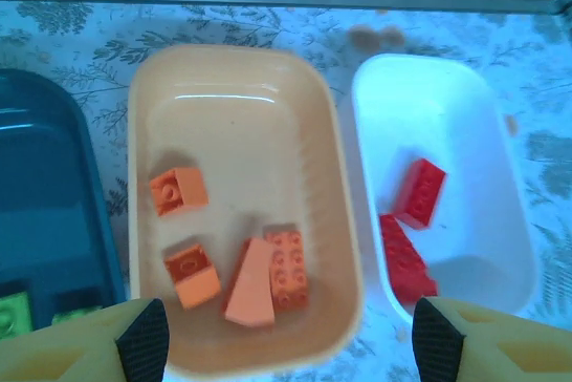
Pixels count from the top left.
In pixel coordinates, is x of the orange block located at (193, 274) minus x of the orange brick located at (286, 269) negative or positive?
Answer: negative
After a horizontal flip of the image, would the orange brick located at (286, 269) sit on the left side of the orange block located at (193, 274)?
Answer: yes
